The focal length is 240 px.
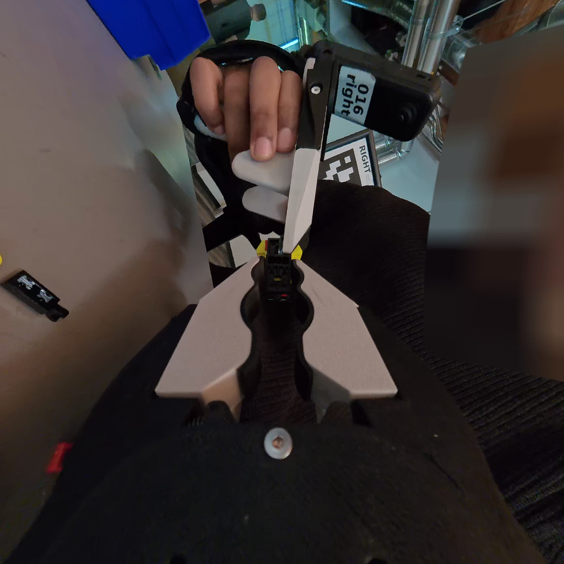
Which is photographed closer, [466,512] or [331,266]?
[466,512]

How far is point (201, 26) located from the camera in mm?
271

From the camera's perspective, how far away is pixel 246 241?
309.9 cm

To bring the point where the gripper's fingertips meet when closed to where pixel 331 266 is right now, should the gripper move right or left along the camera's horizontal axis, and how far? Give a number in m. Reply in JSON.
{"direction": "right", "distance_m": 0.070}

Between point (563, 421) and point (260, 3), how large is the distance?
238.58 inches

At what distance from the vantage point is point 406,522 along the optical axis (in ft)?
0.132

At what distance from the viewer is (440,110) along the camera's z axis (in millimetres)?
2559

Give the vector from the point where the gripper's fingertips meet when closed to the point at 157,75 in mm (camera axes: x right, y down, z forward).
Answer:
(-199, -315, 224)

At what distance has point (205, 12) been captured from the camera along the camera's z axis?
3.537 metres

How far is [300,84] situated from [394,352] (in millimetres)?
183

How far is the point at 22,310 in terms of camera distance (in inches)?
3.49

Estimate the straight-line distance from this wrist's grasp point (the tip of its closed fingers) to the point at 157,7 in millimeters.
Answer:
316

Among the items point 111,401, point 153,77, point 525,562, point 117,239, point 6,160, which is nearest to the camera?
point 525,562

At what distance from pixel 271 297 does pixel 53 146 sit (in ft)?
0.480

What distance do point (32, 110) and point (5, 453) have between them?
0.160 m

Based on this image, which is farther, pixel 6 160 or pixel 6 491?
pixel 6 160

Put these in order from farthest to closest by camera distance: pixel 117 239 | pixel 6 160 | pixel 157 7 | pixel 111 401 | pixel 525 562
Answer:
1. pixel 157 7
2. pixel 117 239
3. pixel 6 160
4. pixel 111 401
5. pixel 525 562

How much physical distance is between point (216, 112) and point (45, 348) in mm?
186

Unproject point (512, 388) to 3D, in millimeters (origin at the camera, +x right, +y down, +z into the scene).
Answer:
(215, 99, 220)

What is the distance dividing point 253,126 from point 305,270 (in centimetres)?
11.0

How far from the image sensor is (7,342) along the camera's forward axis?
0.266ft

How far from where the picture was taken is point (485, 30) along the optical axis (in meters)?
2.239

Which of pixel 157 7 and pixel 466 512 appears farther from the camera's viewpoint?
pixel 157 7

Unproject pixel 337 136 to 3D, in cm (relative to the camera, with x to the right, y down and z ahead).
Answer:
(69.0, -182.8, 296.5)

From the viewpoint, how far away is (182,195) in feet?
0.960

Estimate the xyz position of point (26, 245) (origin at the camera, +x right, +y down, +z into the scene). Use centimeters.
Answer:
(-10.6, -1.5, 9.8)

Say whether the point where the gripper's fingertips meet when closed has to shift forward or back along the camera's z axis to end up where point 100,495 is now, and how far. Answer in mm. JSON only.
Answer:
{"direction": "back", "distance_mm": 110}
